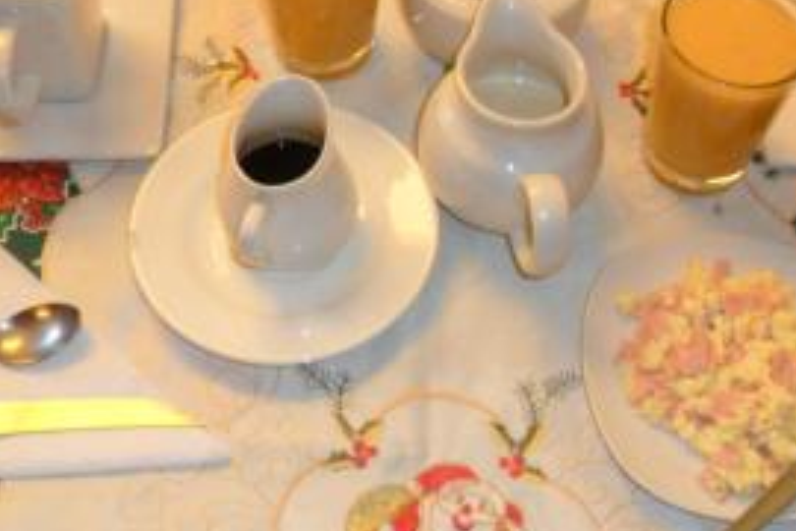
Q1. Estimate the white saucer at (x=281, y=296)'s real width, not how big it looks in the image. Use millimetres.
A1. ~146mm.

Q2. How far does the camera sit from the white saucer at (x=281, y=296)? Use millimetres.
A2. ~787mm.

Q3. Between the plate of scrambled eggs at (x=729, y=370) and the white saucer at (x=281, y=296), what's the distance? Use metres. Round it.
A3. ~0.21m.

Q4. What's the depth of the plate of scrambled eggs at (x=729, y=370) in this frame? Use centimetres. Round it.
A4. ~76cm.

